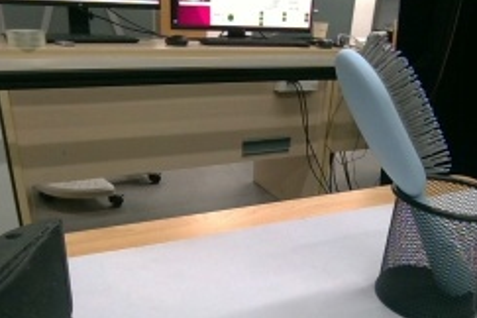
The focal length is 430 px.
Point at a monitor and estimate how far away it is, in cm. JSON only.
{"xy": [232, 2], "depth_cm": 171.7}
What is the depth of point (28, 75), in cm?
96.6
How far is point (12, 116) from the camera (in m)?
1.280
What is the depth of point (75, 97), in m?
1.320
